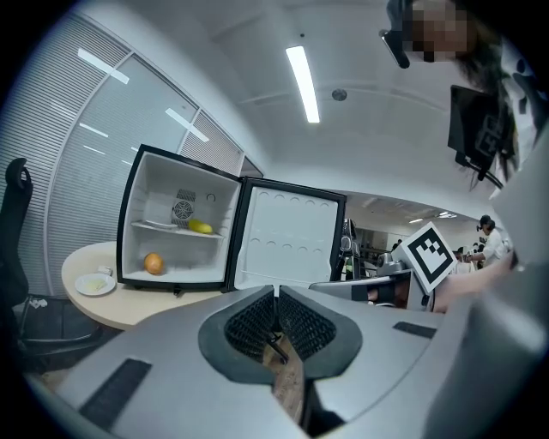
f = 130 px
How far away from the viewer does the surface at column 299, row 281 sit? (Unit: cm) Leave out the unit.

44.0

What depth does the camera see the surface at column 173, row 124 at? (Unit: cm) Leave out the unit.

99.6

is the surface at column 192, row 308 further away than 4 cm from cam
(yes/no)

yes

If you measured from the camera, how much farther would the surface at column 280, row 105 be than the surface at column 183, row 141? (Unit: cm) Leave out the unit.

88.3

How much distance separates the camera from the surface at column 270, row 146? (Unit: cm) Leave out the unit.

291.5

